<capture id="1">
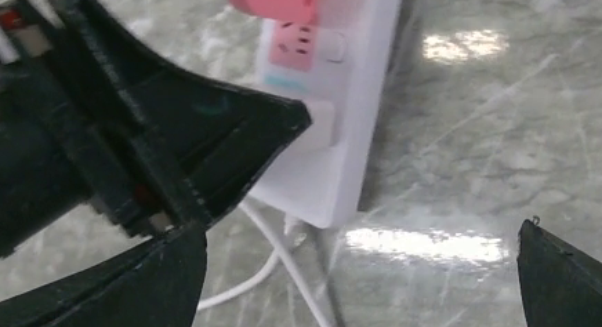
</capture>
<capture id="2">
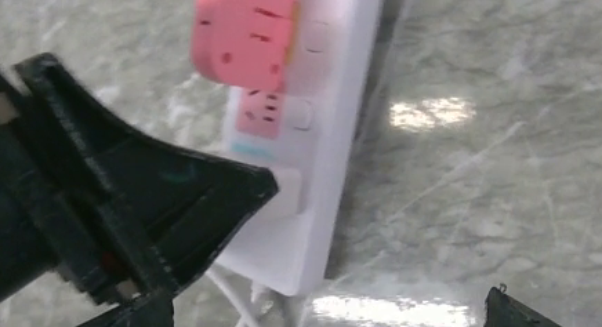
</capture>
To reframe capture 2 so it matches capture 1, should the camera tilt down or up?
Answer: Down.
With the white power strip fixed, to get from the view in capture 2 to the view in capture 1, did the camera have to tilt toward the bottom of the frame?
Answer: Yes.
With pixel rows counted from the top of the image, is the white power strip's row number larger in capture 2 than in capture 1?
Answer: Yes.
